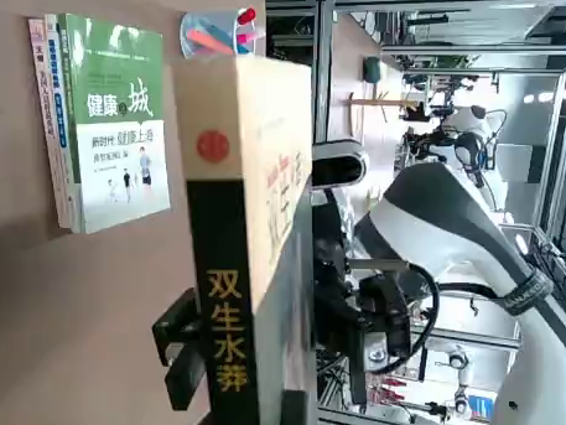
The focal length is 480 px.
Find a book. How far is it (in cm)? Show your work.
Location: (110, 60)
Endpoints: (109, 23), (124, 220)
Span in pixels = √((124 − 109)² + (220 − 23)²) = 198 px
Physical span ≈ 23.7 cm
Distance from the camera = focal length × physical span ÷ span in pixels = 480 × 23.7 ÷ 198 = 57.5 cm
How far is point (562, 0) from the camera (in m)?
1.43
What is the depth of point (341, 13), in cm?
170.0
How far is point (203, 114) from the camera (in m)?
0.08
